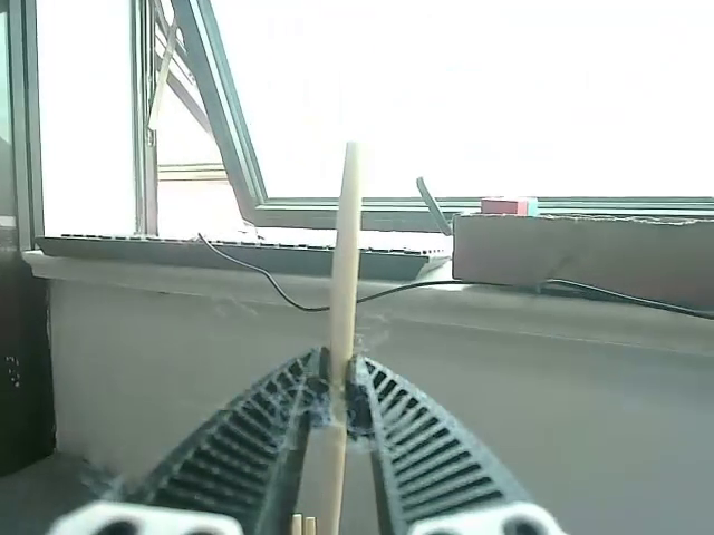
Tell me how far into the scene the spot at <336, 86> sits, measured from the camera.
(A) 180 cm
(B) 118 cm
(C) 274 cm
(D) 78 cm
(D)
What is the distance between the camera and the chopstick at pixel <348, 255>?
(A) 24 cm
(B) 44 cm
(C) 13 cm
(C)
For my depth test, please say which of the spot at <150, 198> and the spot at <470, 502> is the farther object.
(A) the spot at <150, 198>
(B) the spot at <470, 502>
(A)
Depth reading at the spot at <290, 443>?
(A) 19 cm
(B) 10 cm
(B)
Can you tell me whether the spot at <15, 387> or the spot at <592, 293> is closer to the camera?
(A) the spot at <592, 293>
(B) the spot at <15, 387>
(A)
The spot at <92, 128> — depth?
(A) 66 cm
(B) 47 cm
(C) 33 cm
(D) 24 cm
(A)
